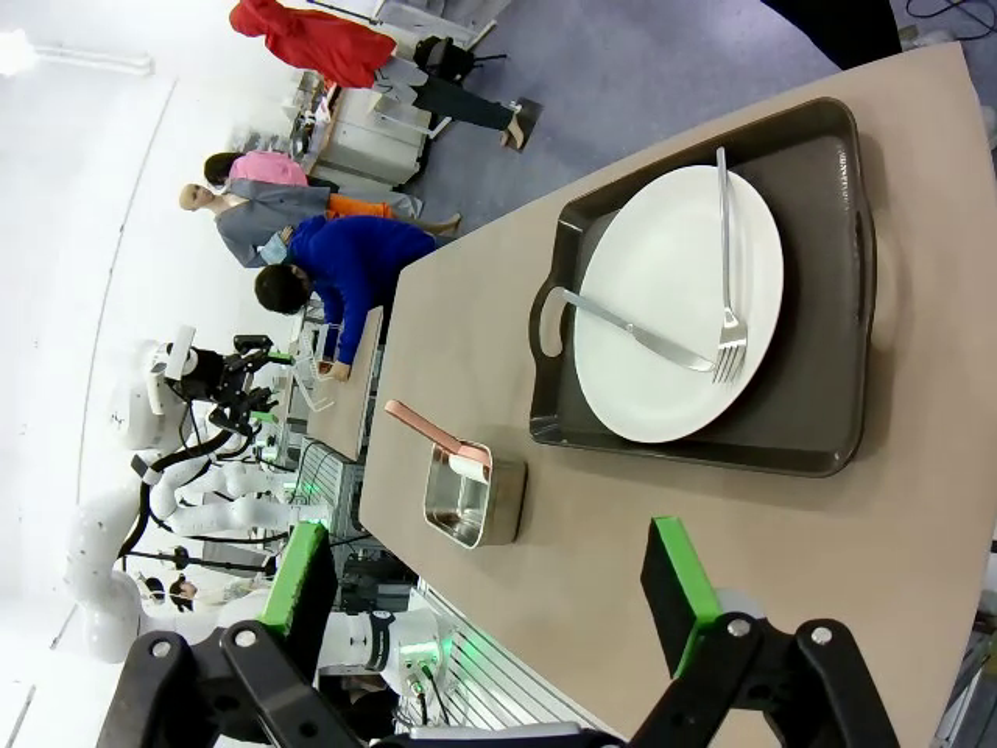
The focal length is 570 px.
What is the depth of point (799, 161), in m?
0.397
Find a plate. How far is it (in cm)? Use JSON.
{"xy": [651, 273], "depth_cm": 53.3}
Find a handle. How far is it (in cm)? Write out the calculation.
Pixel: (393, 405)
Edge pixels: (386, 402), (458, 449)
Span in pixels = √((458 − 386)² + (449 − 402)²) = 86 px
Real span ≈ 10.8 cm
Depth = focal length × real span ÷ span in pixels = 570 × 10.8 ÷ 86 = 71.6 cm
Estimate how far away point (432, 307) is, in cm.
107.2
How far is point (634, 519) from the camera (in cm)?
50.8
